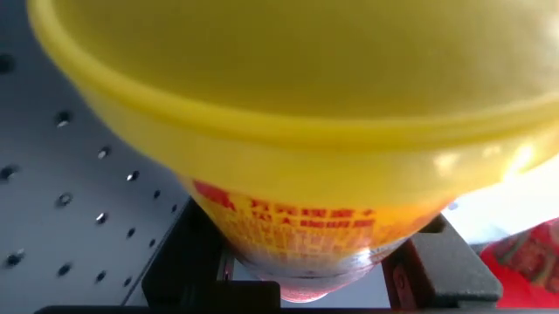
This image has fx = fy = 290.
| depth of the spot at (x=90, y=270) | 5 inches |
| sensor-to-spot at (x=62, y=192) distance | 4 inches |
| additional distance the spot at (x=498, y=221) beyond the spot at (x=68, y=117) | 5 inches |
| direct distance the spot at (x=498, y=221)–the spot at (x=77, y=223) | 12 inches |
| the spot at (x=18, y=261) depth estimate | 4 inches |
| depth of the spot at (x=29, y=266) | 4 inches |
